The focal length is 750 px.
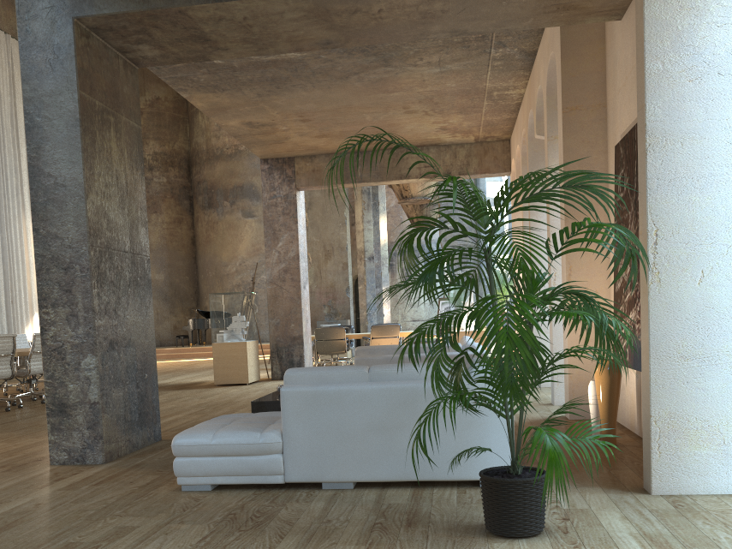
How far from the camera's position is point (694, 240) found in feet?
13.0

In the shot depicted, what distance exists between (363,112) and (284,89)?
1.55m

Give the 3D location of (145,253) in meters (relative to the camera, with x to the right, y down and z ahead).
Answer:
(-1.92, -0.18, 6.61)

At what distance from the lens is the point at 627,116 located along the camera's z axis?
20.1 feet

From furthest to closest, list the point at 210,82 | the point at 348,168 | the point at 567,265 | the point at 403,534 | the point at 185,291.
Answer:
the point at 185,291 → the point at 348,168 → the point at 210,82 → the point at 567,265 → the point at 403,534

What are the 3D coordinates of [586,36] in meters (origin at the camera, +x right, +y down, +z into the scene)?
(1.93, -2.06, 6.97)

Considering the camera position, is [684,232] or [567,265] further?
[567,265]

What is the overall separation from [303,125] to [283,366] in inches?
166

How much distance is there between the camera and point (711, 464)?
3881 millimetres

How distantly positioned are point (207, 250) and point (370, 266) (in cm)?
1050

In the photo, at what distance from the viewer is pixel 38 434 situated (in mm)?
7291

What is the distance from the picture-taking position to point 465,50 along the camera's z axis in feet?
28.2

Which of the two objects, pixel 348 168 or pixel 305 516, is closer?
pixel 305 516

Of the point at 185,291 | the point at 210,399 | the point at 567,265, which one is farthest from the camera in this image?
the point at 185,291

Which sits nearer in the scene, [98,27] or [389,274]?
[98,27]

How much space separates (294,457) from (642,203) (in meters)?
2.38

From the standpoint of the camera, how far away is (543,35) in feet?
27.0

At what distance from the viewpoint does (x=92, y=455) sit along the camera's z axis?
18.0ft

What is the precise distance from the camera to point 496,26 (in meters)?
6.31

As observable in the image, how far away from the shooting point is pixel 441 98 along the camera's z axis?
1031cm

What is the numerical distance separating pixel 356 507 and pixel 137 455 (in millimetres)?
2642

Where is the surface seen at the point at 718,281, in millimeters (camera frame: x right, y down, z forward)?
(1807, 41, 3932)

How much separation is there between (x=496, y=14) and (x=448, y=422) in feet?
11.1
